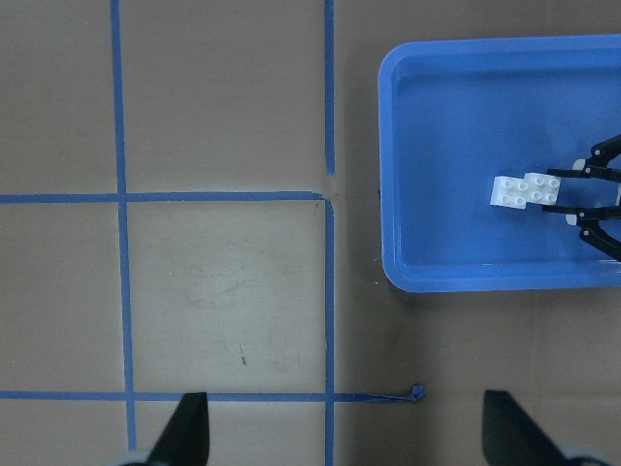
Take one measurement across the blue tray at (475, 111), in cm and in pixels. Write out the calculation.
True size: about 26.2 cm
Edges: (499, 39), (504, 288)
Size in pixels = sqrt((504 - 499)^2 + (288 - 39)^2) = 249 px
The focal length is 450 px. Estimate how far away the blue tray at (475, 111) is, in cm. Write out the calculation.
Depth = focal length * true size / size in pixels = 450 * 26.2 / 249 = 47.3 cm
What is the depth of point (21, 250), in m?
0.531
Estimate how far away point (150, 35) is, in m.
0.506
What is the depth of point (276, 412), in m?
0.539
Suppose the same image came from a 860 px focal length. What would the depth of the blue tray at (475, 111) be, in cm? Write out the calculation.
Depth = focal length * true size / size in pixels = 860 * 26.2 / 249 = 90.5 cm
